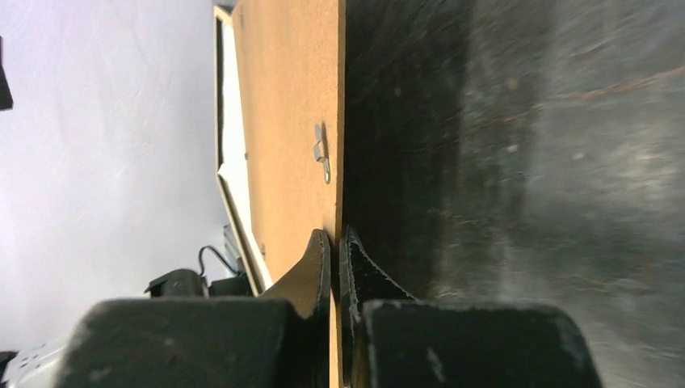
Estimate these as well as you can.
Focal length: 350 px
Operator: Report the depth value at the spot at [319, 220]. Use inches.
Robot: 5.9
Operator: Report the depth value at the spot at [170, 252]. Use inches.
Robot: 32.0
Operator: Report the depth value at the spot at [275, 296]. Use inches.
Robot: 3.0
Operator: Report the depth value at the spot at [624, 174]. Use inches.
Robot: 4.0
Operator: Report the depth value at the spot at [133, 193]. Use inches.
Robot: 30.0
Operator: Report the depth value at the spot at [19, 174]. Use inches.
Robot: 26.4
